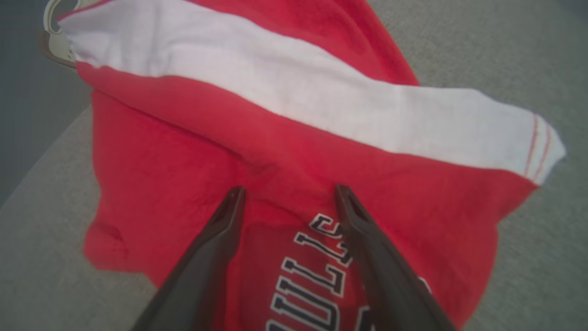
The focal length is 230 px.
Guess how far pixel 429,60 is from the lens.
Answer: In camera coordinates, pixel 429,60 has a depth of 14.4 centimetres.
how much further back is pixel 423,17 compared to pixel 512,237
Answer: The depth gap between pixel 512,237 and the farther pixel 423,17 is 4.9 centimetres.
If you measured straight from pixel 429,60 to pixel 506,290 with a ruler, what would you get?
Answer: distance from pixel 429,60 to pixel 506,290 is roughly 13.8 centimetres
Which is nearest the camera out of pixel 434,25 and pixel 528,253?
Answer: Looking at pixel 434,25 and pixel 528,253, the camera sits closer to pixel 528,253.
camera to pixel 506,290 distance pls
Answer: The range from the camera to pixel 506,290 is 10.2 centimetres.
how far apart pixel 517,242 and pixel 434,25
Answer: Measured point to point, pixel 517,242 and pixel 434,25 are 14.9 centimetres apart.
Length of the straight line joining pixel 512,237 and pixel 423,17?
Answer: The distance of pixel 512,237 from pixel 423,17 is about 15.5 centimetres.
